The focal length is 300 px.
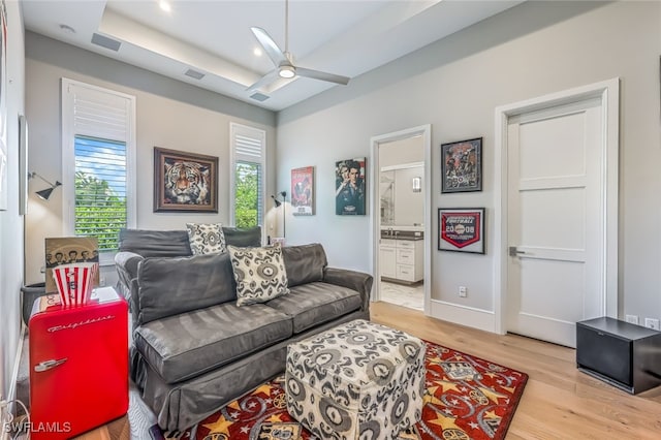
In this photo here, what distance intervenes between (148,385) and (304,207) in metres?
3.72

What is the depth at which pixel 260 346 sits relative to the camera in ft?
6.82

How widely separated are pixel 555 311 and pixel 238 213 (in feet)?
15.2

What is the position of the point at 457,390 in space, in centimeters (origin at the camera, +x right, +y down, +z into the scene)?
(88, 118, 206)

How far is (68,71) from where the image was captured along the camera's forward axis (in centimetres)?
361

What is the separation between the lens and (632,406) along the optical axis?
1.92 m

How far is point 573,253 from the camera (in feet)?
9.04

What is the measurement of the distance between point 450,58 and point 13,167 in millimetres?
4146

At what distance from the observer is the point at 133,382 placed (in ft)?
6.96

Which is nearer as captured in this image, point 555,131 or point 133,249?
point 555,131

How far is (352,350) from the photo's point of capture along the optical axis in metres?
1.73

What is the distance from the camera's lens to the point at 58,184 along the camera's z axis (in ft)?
11.5

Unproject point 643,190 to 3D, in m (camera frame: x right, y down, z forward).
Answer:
(2.48, -0.23, 2.36)

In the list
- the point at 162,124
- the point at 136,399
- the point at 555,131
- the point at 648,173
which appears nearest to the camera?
the point at 136,399

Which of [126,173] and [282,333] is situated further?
[126,173]

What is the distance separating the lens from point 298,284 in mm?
3068

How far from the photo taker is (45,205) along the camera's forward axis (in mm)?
3459

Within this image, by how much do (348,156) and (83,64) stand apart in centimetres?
362

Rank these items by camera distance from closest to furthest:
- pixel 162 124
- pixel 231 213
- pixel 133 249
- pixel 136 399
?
pixel 136 399, pixel 133 249, pixel 162 124, pixel 231 213

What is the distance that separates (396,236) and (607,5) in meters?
3.82

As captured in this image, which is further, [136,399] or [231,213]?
[231,213]

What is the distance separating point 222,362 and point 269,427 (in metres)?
0.47

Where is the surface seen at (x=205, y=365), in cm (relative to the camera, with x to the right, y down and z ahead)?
(-75, 86, 177)
